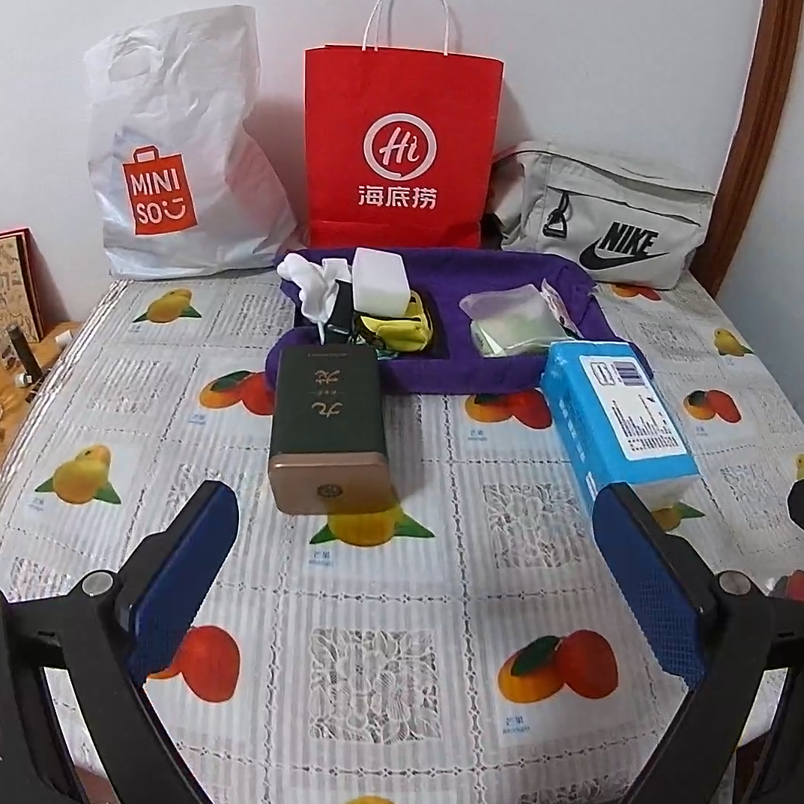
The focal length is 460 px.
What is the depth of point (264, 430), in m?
0.374
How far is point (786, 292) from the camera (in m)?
0.591
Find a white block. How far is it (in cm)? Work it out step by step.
Position in the image: (379, 276)
Edge pixels: (352, 282), (407, 282)
Size in pixels = 407 − 352 = 55 px
Physical size ≈ 5.4 cm
Distance = focal length × physical size ÷ size in pixels = 460 × 5.4 ÷ 55 = 45.2 cm
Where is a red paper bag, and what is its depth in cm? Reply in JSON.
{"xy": [400, 124], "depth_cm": 48.6}
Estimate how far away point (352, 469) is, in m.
0.290
